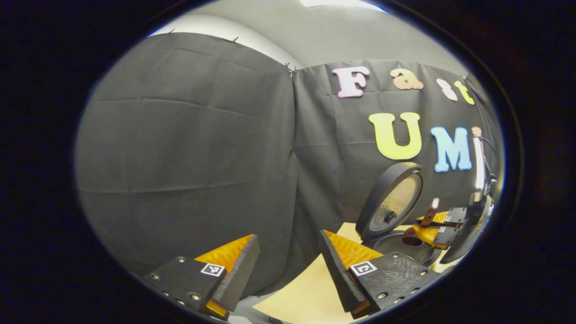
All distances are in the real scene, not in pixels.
From the spot at pixel (x=276, y=231) to the spot at pixel (x=248, y=66) it is 131.9 cm.
From the spot at pixel (x=333, y=58) to the spot at pixel (x=246, y=164) it is 306.5 cm.
From the spot at pixel (x=196, y=202) to the spot at pixel (x=170, y=136) it is 34.1 cm.
Comparing the spot at pixel (x=276, y=231) and the spot at pixel (x=333, y=58), the smaller distance from the camera belongs to the spot at pixel (x=276, y=231).
Along the camera's viewing axis, the spot at pixel (x=170, y=136) is 43.6 cm out.
